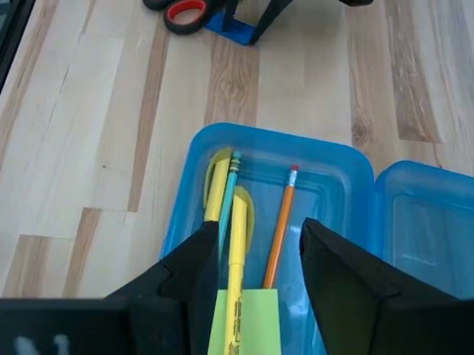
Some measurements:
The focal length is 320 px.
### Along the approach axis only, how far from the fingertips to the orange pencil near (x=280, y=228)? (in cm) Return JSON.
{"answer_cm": 13.0}

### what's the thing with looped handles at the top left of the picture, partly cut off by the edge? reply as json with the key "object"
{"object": "scissors"}

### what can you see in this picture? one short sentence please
there are two blue bins, some pens and pencils, yellow and green paper-like pieces, scissors, and a black and blue object on a wooden surface.

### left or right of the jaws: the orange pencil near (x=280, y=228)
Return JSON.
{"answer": "right"}

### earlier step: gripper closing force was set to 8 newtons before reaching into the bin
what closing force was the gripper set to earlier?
8 newtons

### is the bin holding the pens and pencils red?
no, it's blue

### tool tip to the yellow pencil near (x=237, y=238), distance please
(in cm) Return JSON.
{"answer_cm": 13.3}

